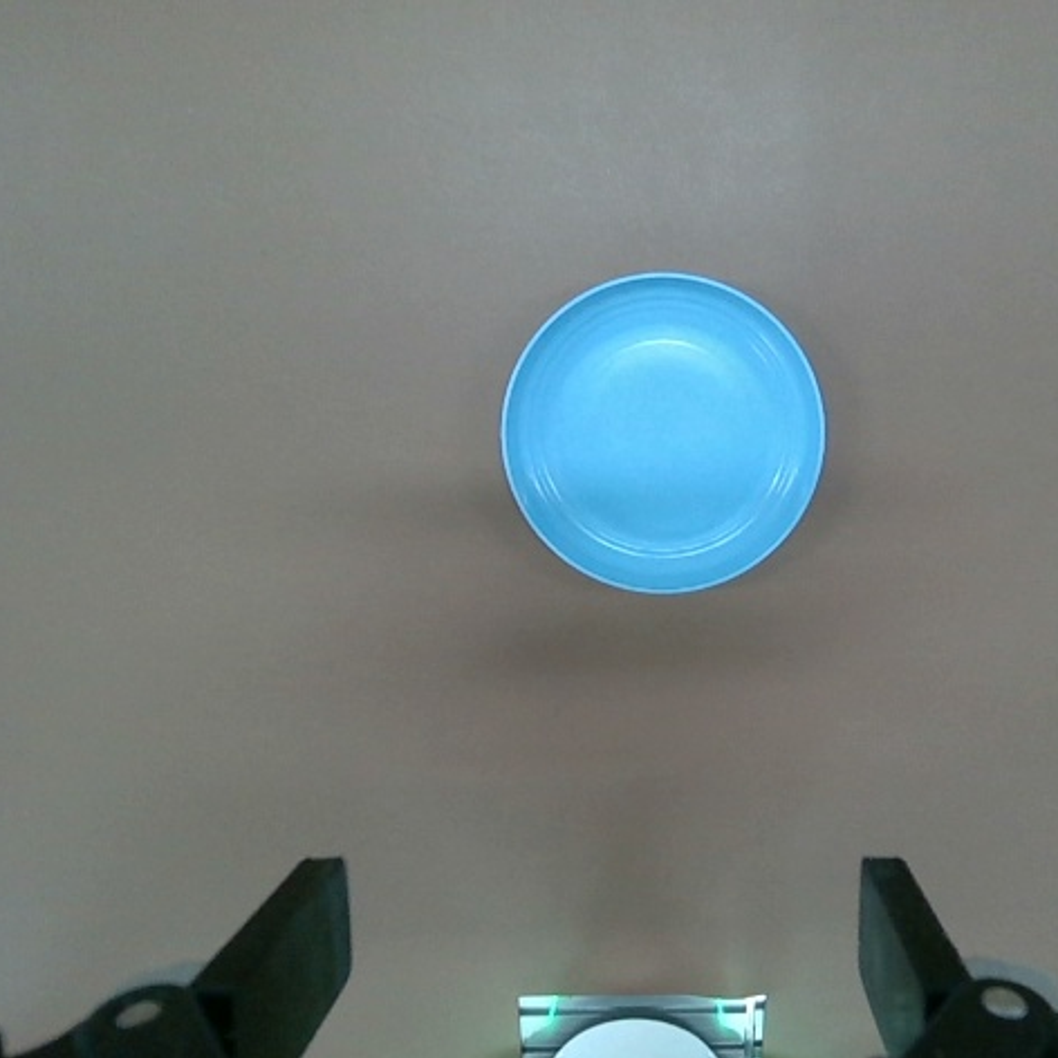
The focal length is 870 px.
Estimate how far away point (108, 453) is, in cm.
54.9
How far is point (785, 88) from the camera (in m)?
0.499
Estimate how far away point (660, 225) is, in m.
0.518
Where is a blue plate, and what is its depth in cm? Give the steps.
Pixel: (662, 427)
Edges: (503, 433), (823, 433)
Size in pixels = 823 - 503 = 320 px
Physical size ≈ 19.5 cm
Depth = focal length · physical size / size in pixels = 870 · 19.5 / 320 = 53.0 cm
